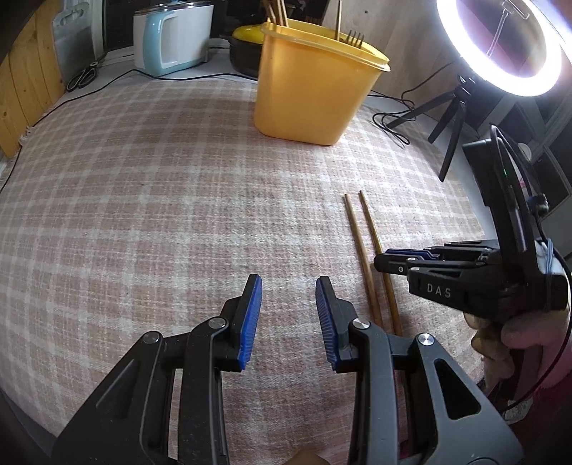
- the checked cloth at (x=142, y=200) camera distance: 7.0 in
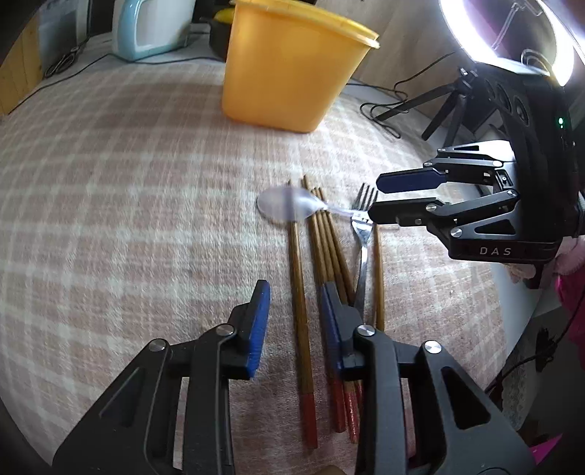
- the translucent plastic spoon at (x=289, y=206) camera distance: 7.5 in
